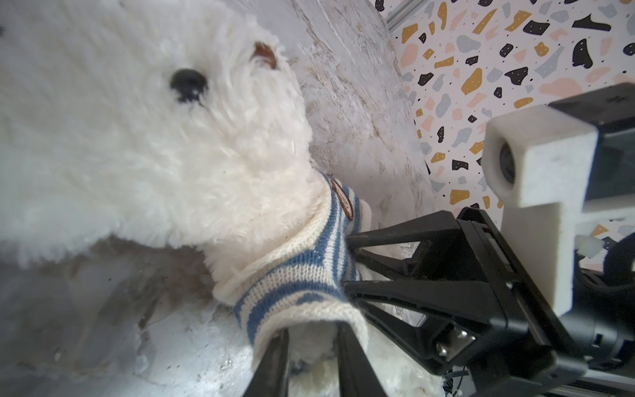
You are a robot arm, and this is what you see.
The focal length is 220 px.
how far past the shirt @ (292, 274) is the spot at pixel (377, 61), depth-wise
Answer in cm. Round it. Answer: 42cm
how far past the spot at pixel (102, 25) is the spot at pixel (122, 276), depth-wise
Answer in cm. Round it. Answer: 6cm
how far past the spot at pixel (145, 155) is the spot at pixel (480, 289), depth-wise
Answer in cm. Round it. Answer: 3cm
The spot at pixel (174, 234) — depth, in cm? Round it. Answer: 10cm
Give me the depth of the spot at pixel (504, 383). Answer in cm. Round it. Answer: 11cm
